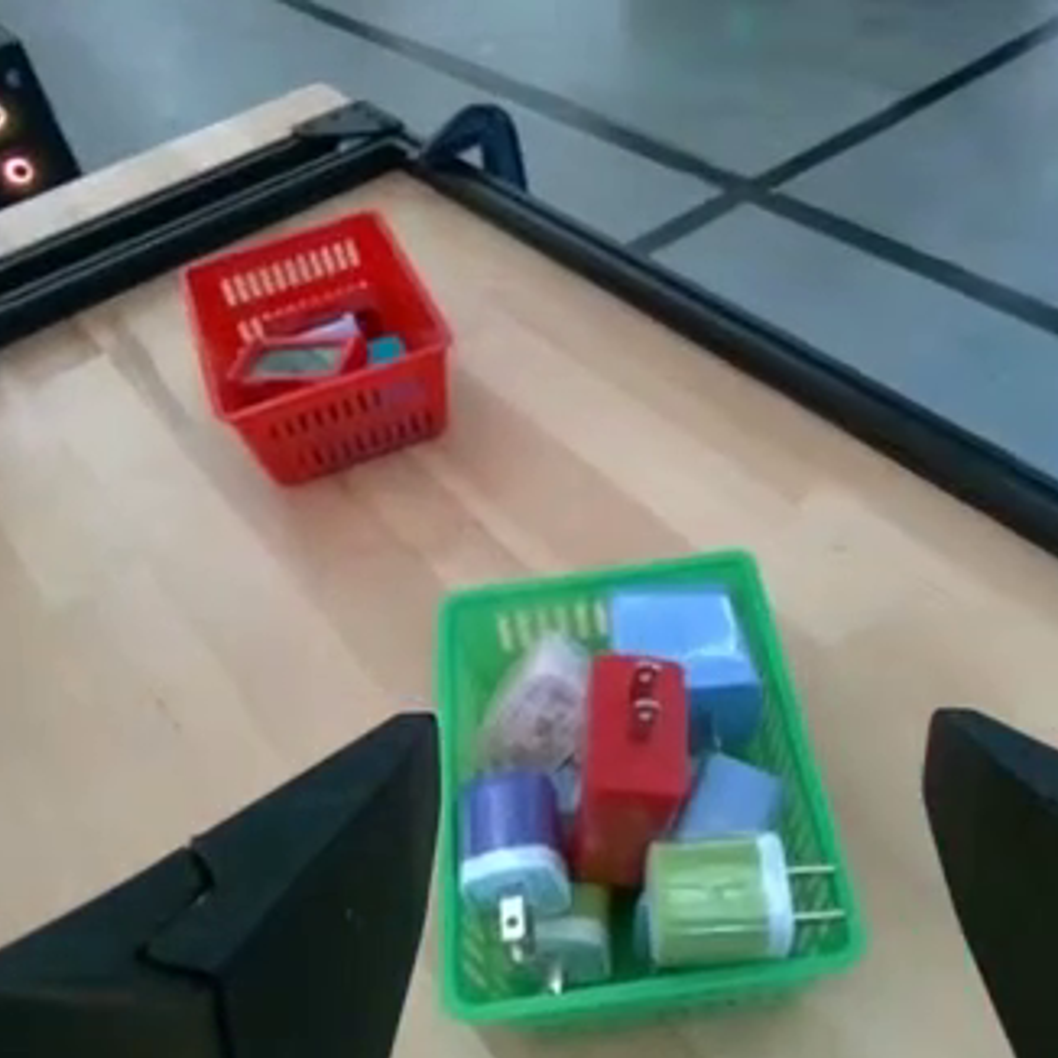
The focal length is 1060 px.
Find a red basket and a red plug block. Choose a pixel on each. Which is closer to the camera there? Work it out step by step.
Red basket: at (329, 270), depth ≈ 58.7 cm
Red plug block: at (634, 783), depth ≈ 28.1 cm
Comparison: 28.1 < 58.7
Closer: red plug block
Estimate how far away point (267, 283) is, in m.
0.579
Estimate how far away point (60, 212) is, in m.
0.749
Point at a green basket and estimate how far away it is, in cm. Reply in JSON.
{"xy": [494, 618], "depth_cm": 37.2}
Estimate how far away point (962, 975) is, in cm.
32.1
